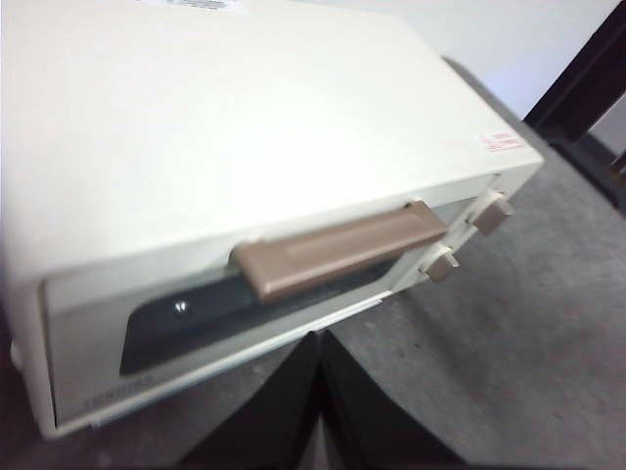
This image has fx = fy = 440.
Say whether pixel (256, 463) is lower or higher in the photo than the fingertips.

lower

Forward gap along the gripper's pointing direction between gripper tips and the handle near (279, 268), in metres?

~0.079 metres

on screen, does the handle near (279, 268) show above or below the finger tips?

above

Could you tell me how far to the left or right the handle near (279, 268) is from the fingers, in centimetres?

2.0 centimetres to the left

